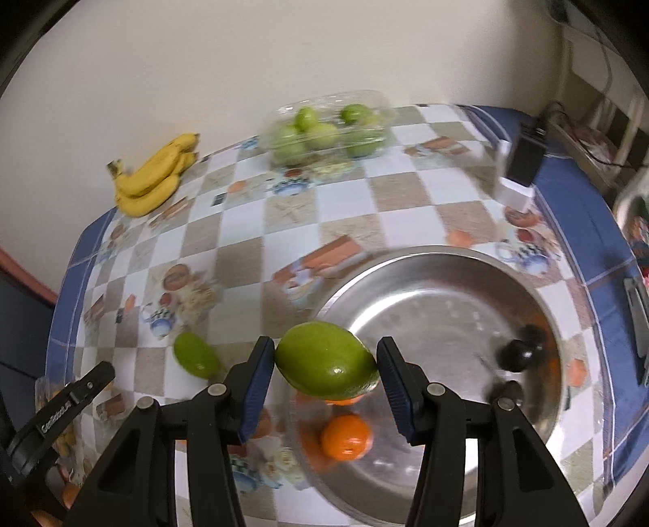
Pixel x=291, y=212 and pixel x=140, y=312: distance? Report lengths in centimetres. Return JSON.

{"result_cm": 26}

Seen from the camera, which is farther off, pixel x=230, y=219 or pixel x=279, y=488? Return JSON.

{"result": "pixel x=230, y=219"}

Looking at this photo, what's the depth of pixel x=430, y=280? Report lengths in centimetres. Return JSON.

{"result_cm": 21}

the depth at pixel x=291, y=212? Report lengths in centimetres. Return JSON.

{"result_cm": 29}

